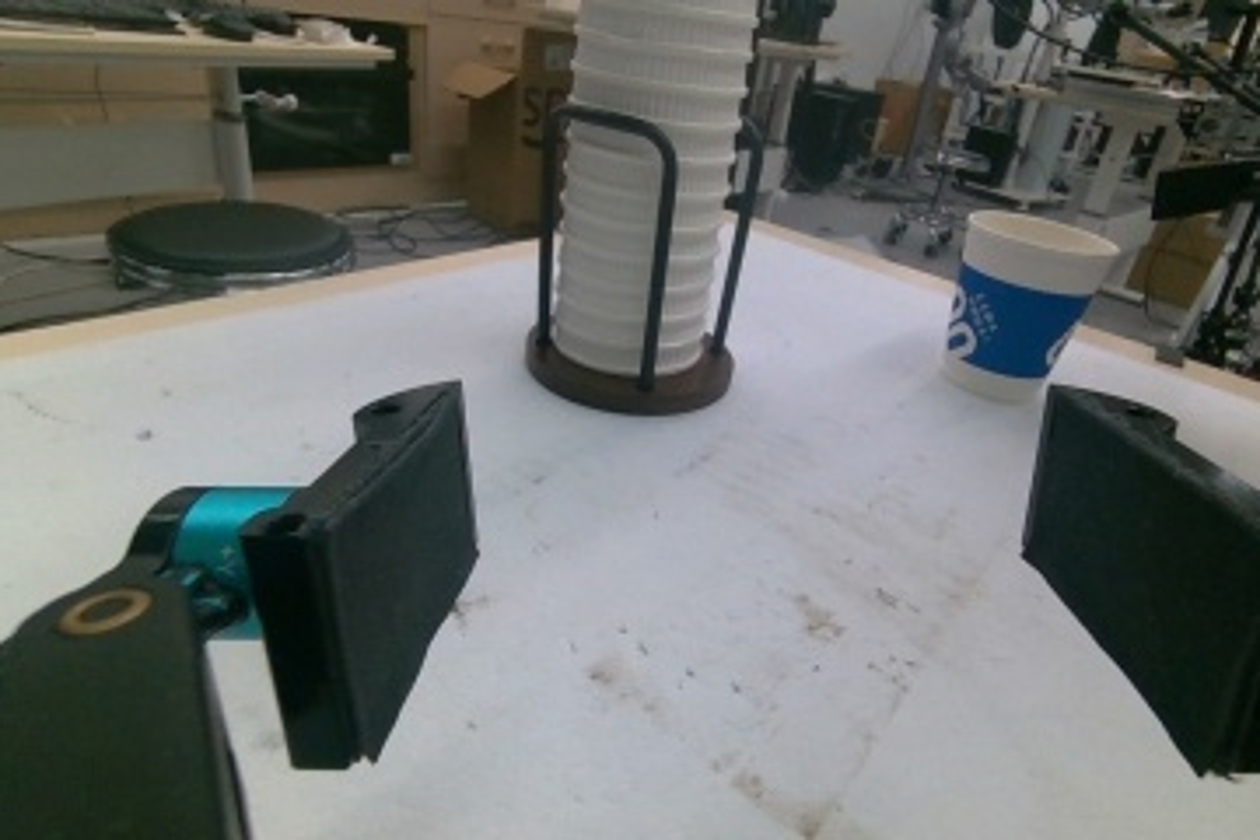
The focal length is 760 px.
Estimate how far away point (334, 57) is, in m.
1.41
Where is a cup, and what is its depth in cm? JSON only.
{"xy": [1034, 264], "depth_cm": 38.8}
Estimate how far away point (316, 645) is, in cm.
7.0
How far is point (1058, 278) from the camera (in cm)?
38.8
